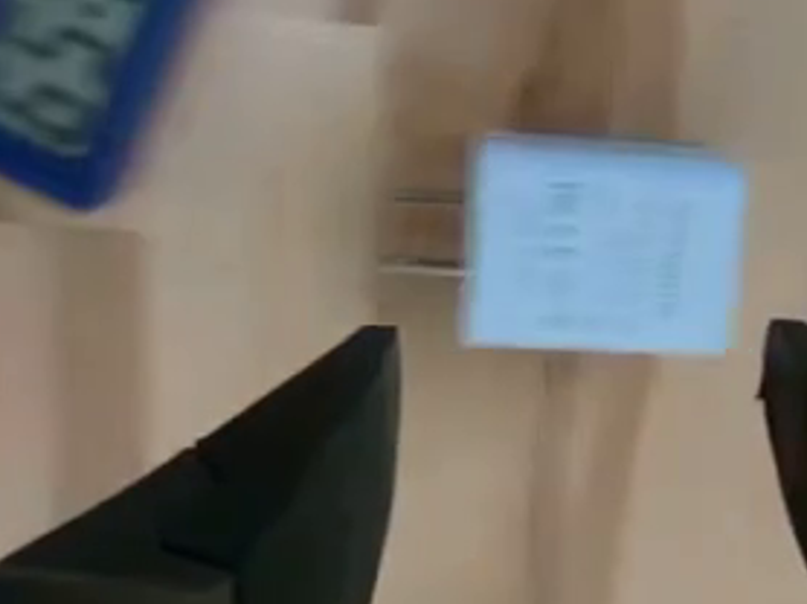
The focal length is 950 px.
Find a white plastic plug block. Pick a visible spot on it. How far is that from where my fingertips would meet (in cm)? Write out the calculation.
Where the fingertips would meet: pixel (603, 372), depth ≈ 10.9 cm
White plastic plug block: pixel (602, 245), depth ≈ 17.0 cm
Ahead = object depth - fingertip depth = 17.0 - 10.9 = 6.1 cm
Right of the fingertips ≈ 0.6 cm
Down from the fingertips ≈ -1.2 cm
Total distance = √(ahead² + right² + down²) = √(6.1² + 0.6² + (-1.2)²) = 6.2 cm
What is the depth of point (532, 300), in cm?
17.1
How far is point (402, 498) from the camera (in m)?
0.208
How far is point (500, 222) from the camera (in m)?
0.169
